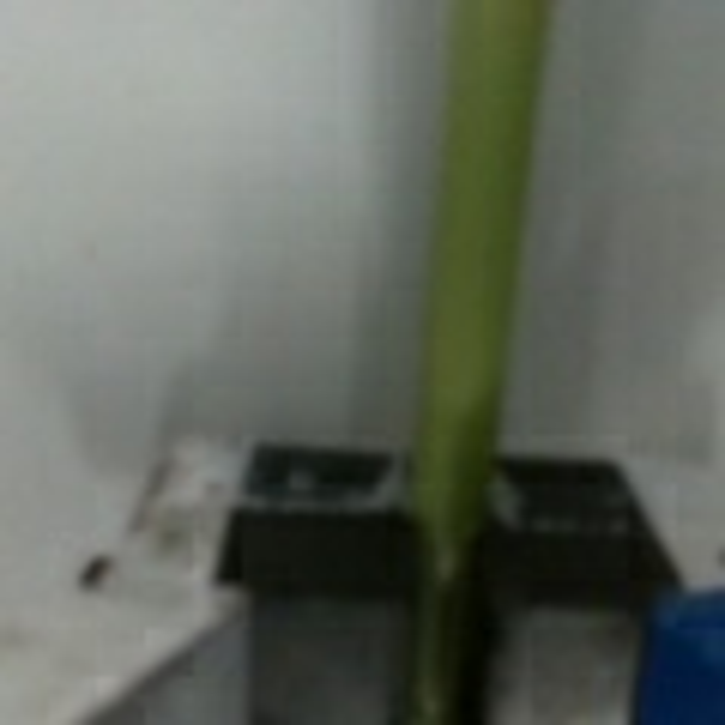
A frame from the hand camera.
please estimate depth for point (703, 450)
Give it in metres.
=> 0.117 m
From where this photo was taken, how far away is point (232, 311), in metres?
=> 0.112 m
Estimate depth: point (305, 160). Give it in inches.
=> 4.2 in
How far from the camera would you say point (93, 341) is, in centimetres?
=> 11.2 cm
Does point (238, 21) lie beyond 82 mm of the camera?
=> yes
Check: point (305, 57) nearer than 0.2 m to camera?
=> yes
